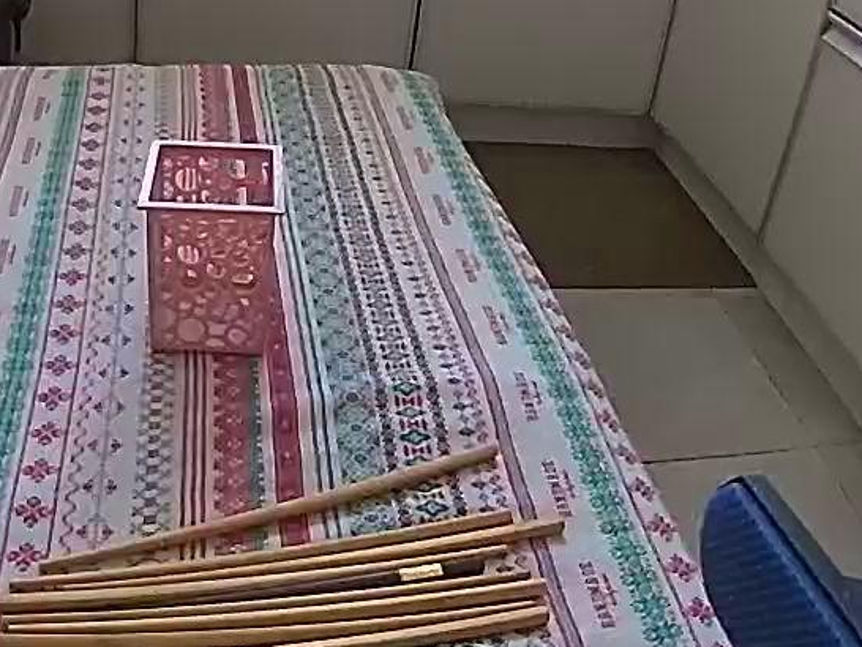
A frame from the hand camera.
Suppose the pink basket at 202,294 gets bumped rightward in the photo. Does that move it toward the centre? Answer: yes
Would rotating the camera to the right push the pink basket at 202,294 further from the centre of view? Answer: yes
